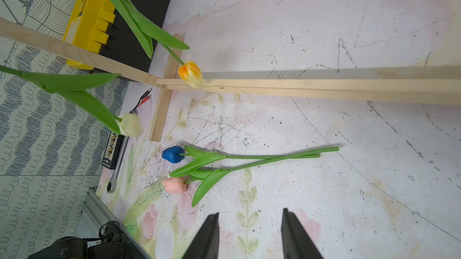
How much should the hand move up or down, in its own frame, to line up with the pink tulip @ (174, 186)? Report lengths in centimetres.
Down 17.9cm.
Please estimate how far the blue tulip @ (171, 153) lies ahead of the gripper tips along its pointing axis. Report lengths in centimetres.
Around 24.4cm.
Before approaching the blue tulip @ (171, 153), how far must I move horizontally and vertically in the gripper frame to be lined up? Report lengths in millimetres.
Left 160mm, then down 141mm.
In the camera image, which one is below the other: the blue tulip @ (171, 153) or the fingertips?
The fingertips.
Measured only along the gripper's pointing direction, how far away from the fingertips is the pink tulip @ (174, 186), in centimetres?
Around 19.8cm.
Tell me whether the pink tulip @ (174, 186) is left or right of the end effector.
Left.
